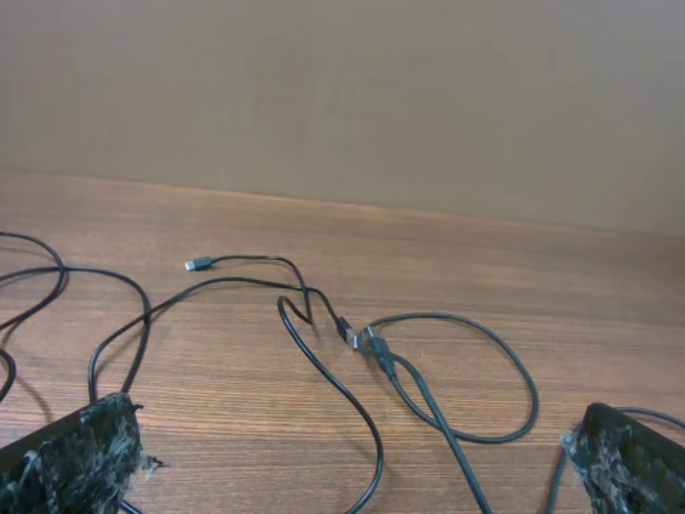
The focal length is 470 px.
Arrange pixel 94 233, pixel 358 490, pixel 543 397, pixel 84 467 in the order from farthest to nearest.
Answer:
pixel 94 233 > pixel 543 397 > pixel 358 490 > pixel 84 467

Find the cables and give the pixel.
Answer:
[371, 347]

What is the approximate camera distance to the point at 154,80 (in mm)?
550

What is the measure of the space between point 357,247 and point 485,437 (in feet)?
0.869

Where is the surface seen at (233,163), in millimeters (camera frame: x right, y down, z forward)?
(-139, -120, 602)

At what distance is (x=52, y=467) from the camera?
7.2 centimetres

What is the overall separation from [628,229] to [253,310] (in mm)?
583

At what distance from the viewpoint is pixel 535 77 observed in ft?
1.837

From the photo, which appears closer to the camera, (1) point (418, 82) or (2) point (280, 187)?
(1) point (418, 82)

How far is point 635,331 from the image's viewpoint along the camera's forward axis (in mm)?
447

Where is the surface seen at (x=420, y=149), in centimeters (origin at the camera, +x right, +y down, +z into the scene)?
(10.2, -14.0, 60.1)

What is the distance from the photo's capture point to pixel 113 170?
0.601 m

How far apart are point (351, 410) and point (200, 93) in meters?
0.421

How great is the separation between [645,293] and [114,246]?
584 millimetres

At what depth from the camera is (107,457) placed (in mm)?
86

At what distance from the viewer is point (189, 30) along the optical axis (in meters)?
0.524

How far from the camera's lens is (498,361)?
15.08 inches

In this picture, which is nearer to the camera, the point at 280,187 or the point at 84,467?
the point at 84,467
